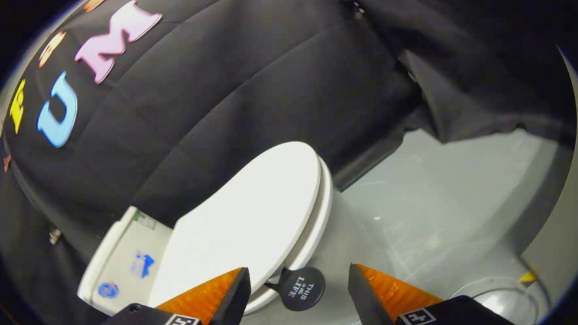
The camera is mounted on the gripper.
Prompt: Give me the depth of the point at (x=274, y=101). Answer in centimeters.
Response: Roughly 66 centimeters.

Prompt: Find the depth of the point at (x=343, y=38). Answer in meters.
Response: 0.60 meters from the camera.

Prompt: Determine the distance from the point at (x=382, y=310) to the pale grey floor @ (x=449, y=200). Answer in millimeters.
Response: Close to 536 millimeters.

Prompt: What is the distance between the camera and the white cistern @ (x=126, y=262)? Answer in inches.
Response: Its depth is about 11 inches.

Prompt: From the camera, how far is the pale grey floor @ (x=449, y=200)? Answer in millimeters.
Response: Estimated at 443 millimeters.

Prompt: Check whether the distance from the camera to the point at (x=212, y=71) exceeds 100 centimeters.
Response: No.

